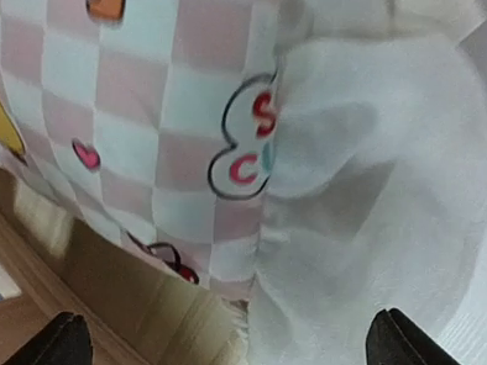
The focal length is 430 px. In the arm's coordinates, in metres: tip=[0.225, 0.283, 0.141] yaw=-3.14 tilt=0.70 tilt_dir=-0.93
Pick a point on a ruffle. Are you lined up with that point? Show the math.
Ruffle: at (377, 232)
Spot straight below the gripper: (271, 302)
Gap right in the picture ≈ 0.029 m
Gap up in the picture ≈ 0.020 m
Picture right, in the arm's axes = (cos(yaw), sin(yaw)) = (cos(-3.14), sin(-3.14)) = (-1.000, -0.002)
Picture up, in the arm's axes = (-sin(yaw), cos(yaw)) = (0.002, -1.000)
Move = gap right × picture right + gap up × picture up = 0.029 × (-1.000, -0.002) + 0.020 × (0.002, -1.000) = (-0.029, -0.020) m
Target = tip + move = (0.225, 0.283) + (-0.029, -0.020) = (0.196, 0.263) m
Distance to move = √((-0.029)² + (-0.020)²) = 0.035 m
Lined up (within 0.02 m)? 0.035 ≥ 0.02, so no
